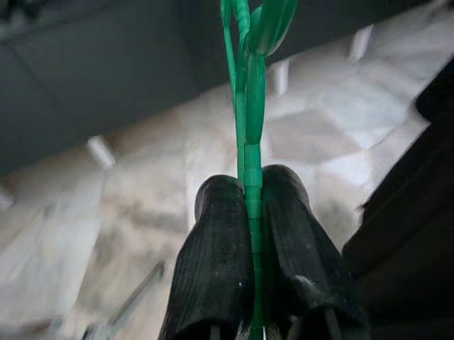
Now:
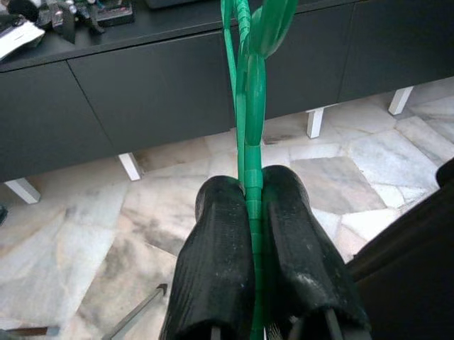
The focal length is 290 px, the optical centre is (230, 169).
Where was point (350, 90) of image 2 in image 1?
[310, 39]
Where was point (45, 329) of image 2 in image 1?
[49, 322]
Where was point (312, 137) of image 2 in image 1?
[281, 92]
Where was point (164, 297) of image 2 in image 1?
[160, 271]
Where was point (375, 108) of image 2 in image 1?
[338, 55]
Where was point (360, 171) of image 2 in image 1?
[332, 120]
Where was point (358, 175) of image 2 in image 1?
[330, 124]
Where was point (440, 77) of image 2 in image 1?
[395, 13]
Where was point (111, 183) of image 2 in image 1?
[87, 172]
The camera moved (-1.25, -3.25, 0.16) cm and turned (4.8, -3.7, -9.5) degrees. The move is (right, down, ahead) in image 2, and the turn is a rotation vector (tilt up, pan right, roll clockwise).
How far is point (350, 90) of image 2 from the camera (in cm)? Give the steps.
Match in image 1: (310, 39)
Lens distortion: small
With the camera's turn undone = (310, 39) rotated by (-4.8, 3.7, 9.5) degrees = (346, 81)
Parallax in y = 81 - 90 = -9 px, too small to triangulate
Depth by eye ~ 92.8 cm
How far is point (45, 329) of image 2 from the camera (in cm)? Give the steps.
Match in image 1: (49, 322)
Lens distortion: small
With the camera's turn undone = (49, 322) rotated by (-4.8, 3.7, 9.5) degrees = (42, 316)
Parallax in y = 316 - 329 = -13 px
Pixels from centre = 316 - 169 = 147 px
Depth = (focal length * move down - pixels from centre * move ahead) / parallax = (290 * (-3.25) - 147 * 0.16) / (-13) = (-942.5 - 23.52) / (-13) = -966.02 / (-13) = 74.3 cm
